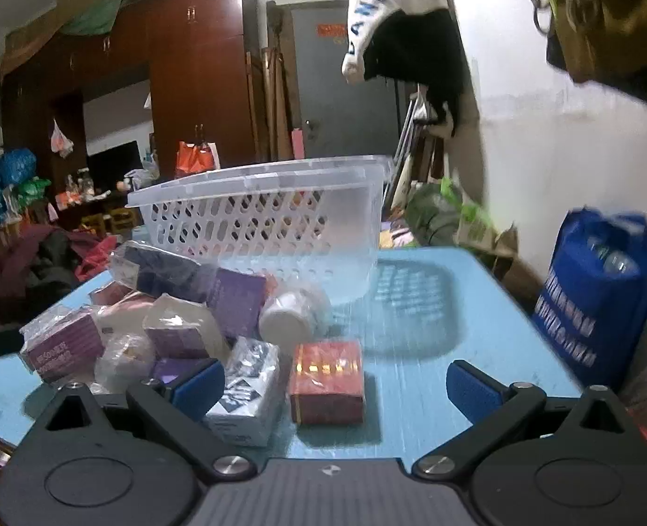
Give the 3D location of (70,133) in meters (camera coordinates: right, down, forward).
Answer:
(-2.456, -1.277, 2.549)

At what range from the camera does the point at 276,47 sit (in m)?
2.538

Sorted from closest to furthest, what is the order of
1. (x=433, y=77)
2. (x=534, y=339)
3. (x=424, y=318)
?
(x=534, y=339) < (x=424, y=318) < (x=433, y=77)

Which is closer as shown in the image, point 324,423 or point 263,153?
point 324,423

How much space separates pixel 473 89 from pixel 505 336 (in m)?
1.216

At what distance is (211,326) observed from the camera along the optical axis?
0.206 meters

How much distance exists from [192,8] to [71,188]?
1929 mm

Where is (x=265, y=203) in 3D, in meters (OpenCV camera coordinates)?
(-0.052, -0.054, 0.307)

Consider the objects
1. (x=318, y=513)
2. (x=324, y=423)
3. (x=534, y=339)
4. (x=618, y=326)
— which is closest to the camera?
(x=318, y=513)

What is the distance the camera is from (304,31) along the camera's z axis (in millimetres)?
2345

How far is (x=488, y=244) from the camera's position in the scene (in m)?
0.980

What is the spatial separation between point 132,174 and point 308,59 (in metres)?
1.699

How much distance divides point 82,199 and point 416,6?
300.6 cm

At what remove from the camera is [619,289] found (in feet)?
1.260

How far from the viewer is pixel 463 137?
131.4cm

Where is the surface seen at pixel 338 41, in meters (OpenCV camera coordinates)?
(0.104, -1.761, 2.364)

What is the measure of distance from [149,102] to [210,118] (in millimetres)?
624

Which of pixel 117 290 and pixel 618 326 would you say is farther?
pixel 618 326

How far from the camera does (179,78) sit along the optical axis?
85.99 inches

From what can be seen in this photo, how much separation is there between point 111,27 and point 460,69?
105.54 inches

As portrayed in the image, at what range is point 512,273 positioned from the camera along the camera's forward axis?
71.9 centimetres

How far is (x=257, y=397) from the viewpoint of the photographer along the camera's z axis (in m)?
0.180
